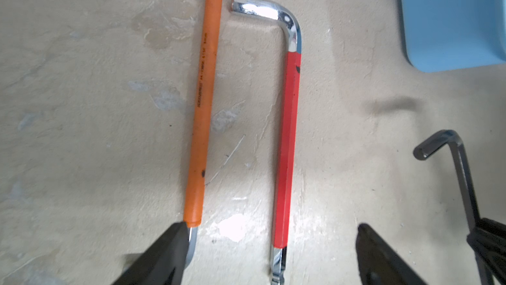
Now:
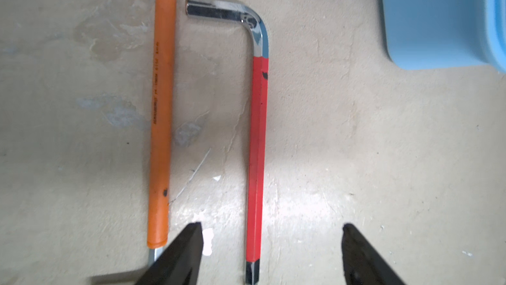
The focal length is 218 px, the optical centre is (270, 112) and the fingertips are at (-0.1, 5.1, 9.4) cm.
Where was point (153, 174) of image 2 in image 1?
[193, 155]
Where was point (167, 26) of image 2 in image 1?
[215, 20]
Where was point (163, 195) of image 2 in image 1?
[202, 175]
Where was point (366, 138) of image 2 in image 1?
[387, 135]
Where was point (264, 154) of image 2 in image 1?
[294, 143]
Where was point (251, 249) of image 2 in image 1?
[279, 235]
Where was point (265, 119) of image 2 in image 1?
[296, 110]
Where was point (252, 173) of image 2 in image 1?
[282, 161]
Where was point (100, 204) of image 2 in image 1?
[141, 182]
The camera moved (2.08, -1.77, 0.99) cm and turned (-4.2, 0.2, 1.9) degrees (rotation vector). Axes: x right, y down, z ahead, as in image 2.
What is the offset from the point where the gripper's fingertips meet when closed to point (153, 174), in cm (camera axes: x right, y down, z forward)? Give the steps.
Same point in image 1: (193, 155)
Lens distortion: small
With the camera's turn undone = (193, 155) rotated by (4.2, -0.2, -1.9) degrees = (194, 141)
Parallax in x = 194 - 153 = 41 px
Pixels from centre = 194 - 270 = -76 px
Depth = (focal length * move right - pixels from centre * move ahead) / parallax = (218 * 2.08 - (-76) * 0.99) / 41 = (453.44 - (-75.24)) / 41 = 528.68 / 41 = 12.9 cm
Right of the camera: about -6.9 cm
Down from the camera: about 3.5 cm
Offset = (right, down, depth) - fingertips = (-6.9, 3.5, 12.9) - (-0.1, 5.1, 9.4) = (-6.8, -1.6, 3.5) cm
Is that point where the fingertips would close? no
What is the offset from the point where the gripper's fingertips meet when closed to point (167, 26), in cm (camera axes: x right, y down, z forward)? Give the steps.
Same point in image 1: (215, 20)
Lens distortion: small
With the camera's turn undone = (215, 20) rotated by (4.2, -0.2, -1.9) degrees = (209, 2)
Parallax in x = 209 - 167 = 42 px
Pixels from centre = 209 - 270 = -61 px
Depth = (focal length * move right - pixels from centre * move ahead) / parallax = (218 * 2.08 - (-61) * 0.99) / 42 = (453.44 - (-60.39)) / 42 = 513.83 / 42 = 12.2 cm
Right of the camera: about -5.7 cm
Down from the camera: about -4.4 cm
Offset = (right, down, depth) - fingertips = (-5.7, -4.4, 12.2) - (-0.1, 5.1, 9.4) = (-5.6, -9.5, 2.8) cm
Is that point where the fingertips would close? no
